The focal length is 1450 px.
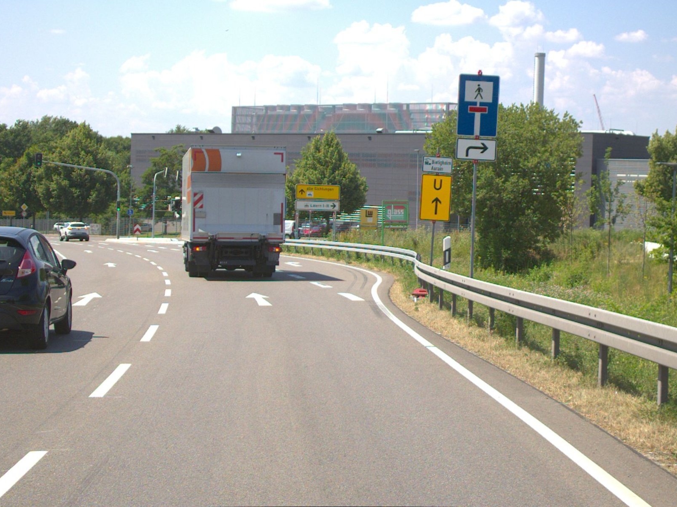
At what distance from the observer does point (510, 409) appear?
1203 cm

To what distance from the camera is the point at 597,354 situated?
1597 centimetres

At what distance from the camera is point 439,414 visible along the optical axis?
11.6 meters

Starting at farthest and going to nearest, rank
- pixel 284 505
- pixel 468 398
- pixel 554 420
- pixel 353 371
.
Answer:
pixel 353 371 → pixel 468 398 → pixel 554 420 → pixel 284 505

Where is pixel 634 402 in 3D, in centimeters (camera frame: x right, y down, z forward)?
(251, 126, 1231)

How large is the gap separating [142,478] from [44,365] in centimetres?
700

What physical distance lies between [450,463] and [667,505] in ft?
5.65

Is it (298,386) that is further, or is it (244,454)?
(298,386)

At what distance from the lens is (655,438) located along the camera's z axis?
10.3 meters

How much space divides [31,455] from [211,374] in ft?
16.5

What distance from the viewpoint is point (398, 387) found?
13529mm

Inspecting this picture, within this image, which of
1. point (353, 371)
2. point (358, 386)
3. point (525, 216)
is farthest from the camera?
point (525, 216)

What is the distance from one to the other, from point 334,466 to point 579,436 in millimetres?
2216

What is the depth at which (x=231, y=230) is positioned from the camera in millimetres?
38027

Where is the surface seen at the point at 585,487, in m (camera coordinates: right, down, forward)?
(1.44, 1.36, 8.45)

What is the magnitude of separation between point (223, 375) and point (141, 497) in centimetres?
641

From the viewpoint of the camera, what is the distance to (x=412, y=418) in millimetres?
11388

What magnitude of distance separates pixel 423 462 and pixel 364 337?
9.93m

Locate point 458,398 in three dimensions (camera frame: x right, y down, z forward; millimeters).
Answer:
(1046, 1260, 12685)

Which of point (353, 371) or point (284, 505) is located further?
point (353, 371)

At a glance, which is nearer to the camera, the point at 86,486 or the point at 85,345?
the point at 86,486

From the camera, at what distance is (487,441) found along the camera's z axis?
10249mm

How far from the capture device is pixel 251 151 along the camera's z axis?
1501 inches
